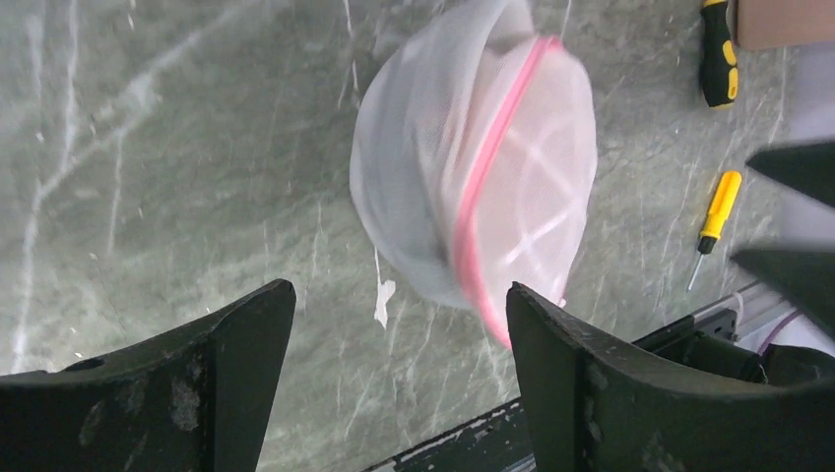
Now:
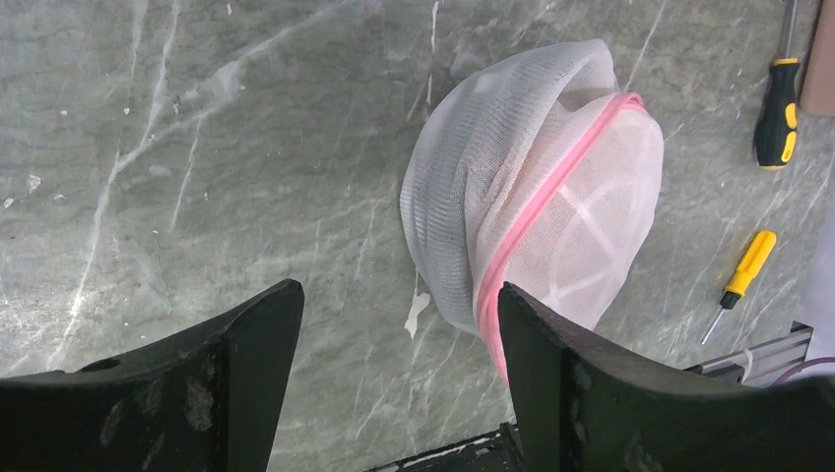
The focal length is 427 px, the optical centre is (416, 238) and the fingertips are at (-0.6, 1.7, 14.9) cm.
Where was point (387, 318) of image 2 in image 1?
[354, 310]
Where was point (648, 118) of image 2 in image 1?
[572, 58]
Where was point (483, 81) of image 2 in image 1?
[410, 49]
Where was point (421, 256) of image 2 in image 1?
[383, 234]
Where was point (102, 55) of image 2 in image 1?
[4, 84]
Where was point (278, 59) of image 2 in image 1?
[191, 66]
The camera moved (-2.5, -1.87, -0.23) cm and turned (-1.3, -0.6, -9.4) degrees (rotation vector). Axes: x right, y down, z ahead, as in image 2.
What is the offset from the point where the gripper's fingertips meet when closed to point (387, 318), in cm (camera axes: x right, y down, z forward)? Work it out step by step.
Same point in image 1: (354, 310)
Lens distortion: small
With the camera's turn undone = (354, 310) rotated by (1.3, 0.6, 9.4) degrees = (349, 289)
Disparity in x = 349 - 387 = -38 px
Pixels from centre = 349 - 416 = -67 px
Depth = (focal length * move right - pixels from centre * move ahead) / disparity = (427 * (-2.5) - (-67) * (-0.23)) / (-38) = (-1067.5 - 15.41) / (-38) = -1082.91 / (-38) = 28.5 cm
Right of the camera = (x - centre x) * depth / focal length = (387 - 416) * 28.5 / 427 = -1.9 cm
Down from the camera = (y - centre y) * depth / focal length = (318 - 238) * 28.5 / 427 = 5.3 cm
From the fingertips = (right, down, depth) - fingertips = (-1.9, 5.3, 28.5) - (-0.6, 1.7, 14.9) = (-1.3, 3.6, 13.6) cm
Is that point where the fingertips would close? no
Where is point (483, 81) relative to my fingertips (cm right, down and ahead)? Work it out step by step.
Same point in image 1: (410, 49)
Lens distortion: small
With the camera's turn undone = (410, 49) rotated by (1.3, 0.6, 9.4) degrees = (446, 39)
Disparity in y = 39 - 81 = -42 px
Pixels from centre = 39 - 238 = -199 px
Depth = (focal length * move down - pixels from centre * move ahead) / disparity = (427 * (-1.87) - (-199) * (-0.23)) / (-42) = (-798.49 - 45.77) / (-42) = -844.26 / (-42) = 20.1 cm
Right of the camera = (x - centre x) * depth / focal length = (483 - 416) * 20.1 / 427 = 3.2 cm
Down from the camera = (y - centre y) * depth / focal length = (81 - 238) * 20.1 / 427 = -7.4 cm
From the fingertips = (right, down, depth) - fingertips = (3.2, -7.4, 20.1) - (-0.6, 1.7, 14.9) = (3.8, -9.1, 5.2) cm
Is that point where the fingertips would close? no
